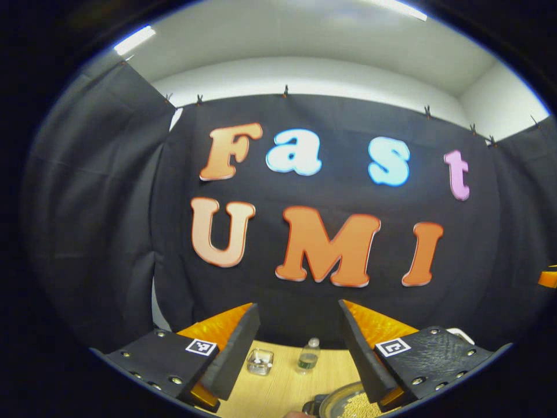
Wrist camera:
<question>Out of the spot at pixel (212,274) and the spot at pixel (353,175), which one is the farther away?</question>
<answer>spot at pixel (212,274)</answer>
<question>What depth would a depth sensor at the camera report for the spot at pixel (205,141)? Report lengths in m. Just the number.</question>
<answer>0.718</answer>
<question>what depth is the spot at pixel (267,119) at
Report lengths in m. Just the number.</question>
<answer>0.638</answer>
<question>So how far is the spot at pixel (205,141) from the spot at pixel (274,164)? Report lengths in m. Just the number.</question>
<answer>0.356</answer>
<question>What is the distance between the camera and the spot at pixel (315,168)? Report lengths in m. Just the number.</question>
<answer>0.594</answer>
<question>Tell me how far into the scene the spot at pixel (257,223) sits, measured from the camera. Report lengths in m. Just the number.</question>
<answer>0.658</answer>
